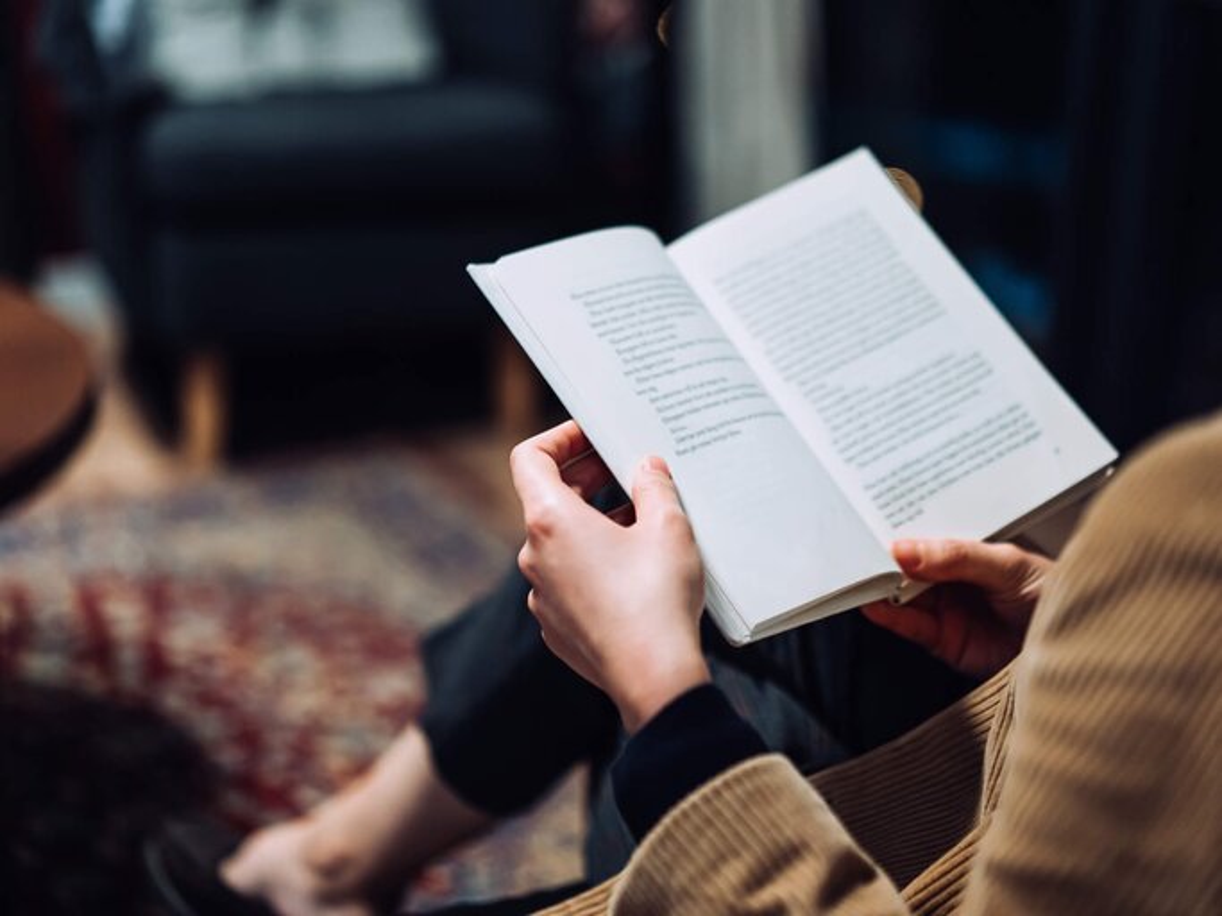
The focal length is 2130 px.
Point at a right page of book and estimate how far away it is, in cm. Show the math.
Pixel: (888, 358)
Edges: (741, 208), (1038, 505)
Span in pixels = √((1038 − 741)² + (505 − 208)²) = 420 px
Physical span ≈ 20.0 cm
Depth = focal length × physical span / span in pixels = 2130 × 20.0 / 420 = 101.4 cm
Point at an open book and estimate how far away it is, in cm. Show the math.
Pixel: (802, 387)
Edges: (469, 269), (1086, 489)
Span in pixels = √((1086 − 469)² + (489 − 269)²) = 655 px
Physical span ≈ 30.3 cm
Depth = focal length × physical span / span in pixels = 2130 × 30.3 / 655 = 98.5 cm
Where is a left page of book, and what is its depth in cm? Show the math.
Pixel: (686, 421)
Edges: (539, 249), (847, 603)
Span in pixels = √((847 − 539)² + (603 − 249)²) = 469 px
Physical span ≈ 20.1 cm
Depth = focal length × physical span / span in pixels = 2130 × 20.1 / 469 = 91.3 cm
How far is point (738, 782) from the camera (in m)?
0.780
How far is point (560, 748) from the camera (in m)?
1.142
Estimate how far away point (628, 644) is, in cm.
80.0
